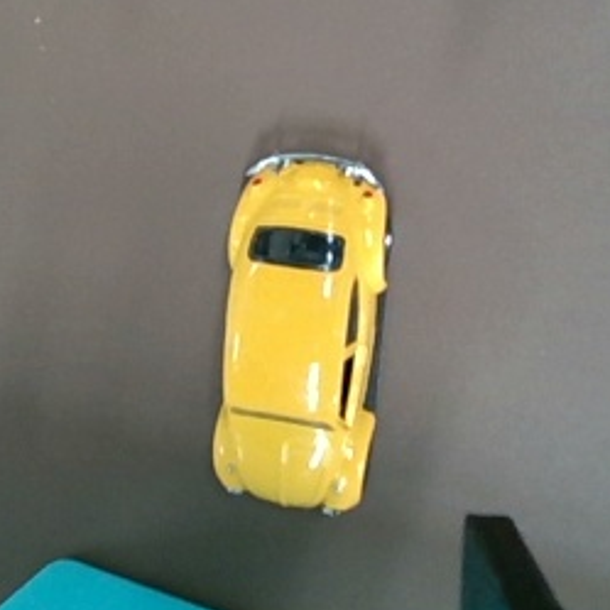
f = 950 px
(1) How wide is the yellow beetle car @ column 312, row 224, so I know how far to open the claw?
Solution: 1.7 in
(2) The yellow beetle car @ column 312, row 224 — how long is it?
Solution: 4.1 in
